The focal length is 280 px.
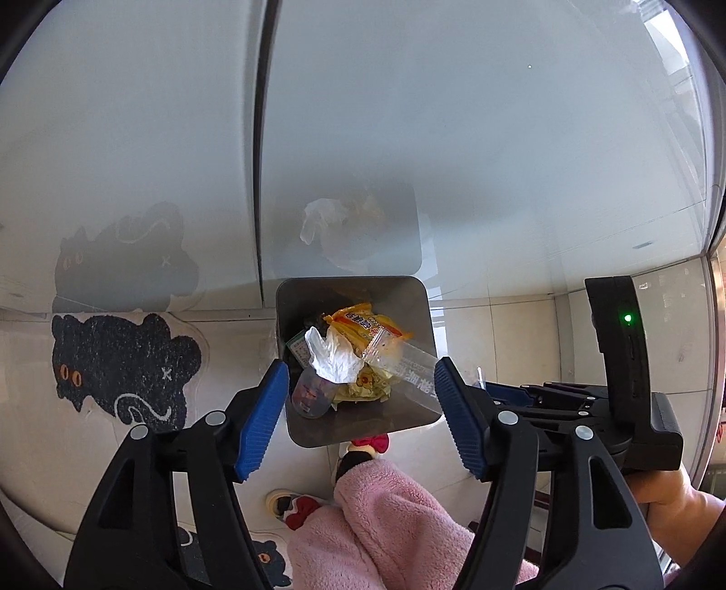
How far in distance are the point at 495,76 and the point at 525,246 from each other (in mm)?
252

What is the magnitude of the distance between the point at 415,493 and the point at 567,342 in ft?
3.150

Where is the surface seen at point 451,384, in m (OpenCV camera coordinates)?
(0.033, 0.035, 0.098)

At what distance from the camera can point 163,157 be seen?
0.084m

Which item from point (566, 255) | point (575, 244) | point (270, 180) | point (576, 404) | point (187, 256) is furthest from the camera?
point (566, 255)

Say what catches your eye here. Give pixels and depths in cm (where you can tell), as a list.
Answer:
- orange snack packet (368, 328): 37.1 cm
- black cat-shaped mat (118, 368)
- small clear cup (311, 393)
- clear plastic wrapper (411, 368)
- dark square trash bin (409, 318): 38.6 cm

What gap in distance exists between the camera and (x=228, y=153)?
0.095 meters

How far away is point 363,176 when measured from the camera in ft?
0.422

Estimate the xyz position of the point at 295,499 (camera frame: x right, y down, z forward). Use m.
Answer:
(-0.169, 0.516, 0.540)

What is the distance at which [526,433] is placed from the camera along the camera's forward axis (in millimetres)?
62

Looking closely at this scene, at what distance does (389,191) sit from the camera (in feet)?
0.478

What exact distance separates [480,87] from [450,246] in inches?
7.56

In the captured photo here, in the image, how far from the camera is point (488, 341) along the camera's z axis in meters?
0.863

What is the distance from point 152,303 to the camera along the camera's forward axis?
427 mm

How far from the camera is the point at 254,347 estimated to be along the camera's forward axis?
620mm

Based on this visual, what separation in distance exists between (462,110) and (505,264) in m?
0.322

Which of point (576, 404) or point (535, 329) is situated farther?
point (535, 329)

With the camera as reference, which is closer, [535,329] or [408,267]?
[408,267]
